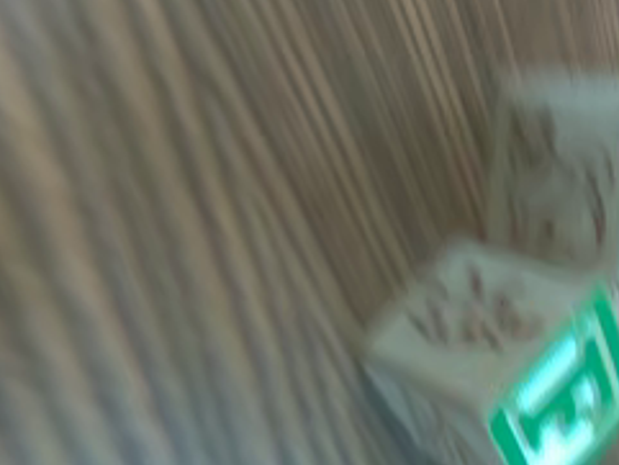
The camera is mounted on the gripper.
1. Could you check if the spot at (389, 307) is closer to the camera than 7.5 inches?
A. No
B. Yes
B
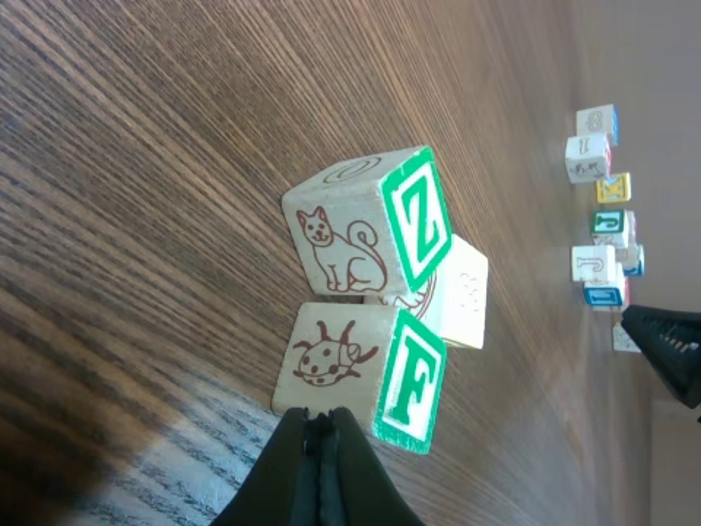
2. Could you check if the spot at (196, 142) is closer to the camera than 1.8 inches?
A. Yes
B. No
B
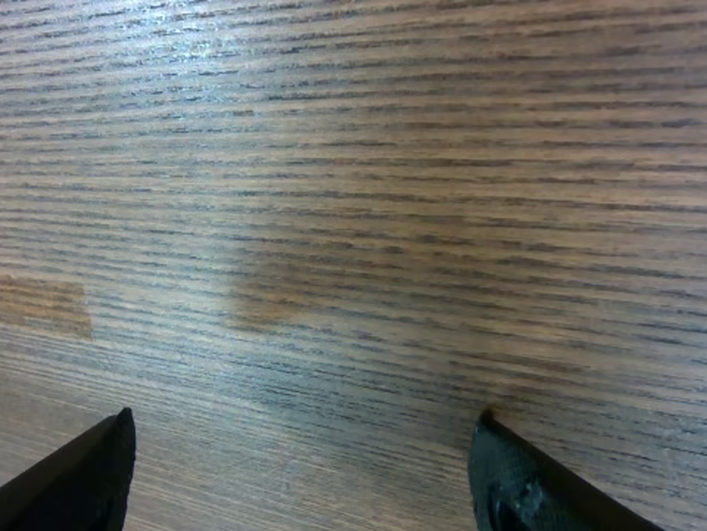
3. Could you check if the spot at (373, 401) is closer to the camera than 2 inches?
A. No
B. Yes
A
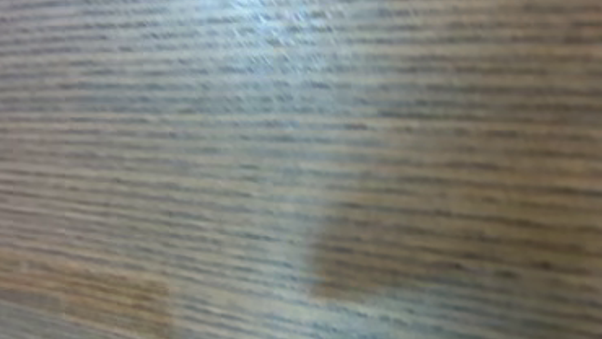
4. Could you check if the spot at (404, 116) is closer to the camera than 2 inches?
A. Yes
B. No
B
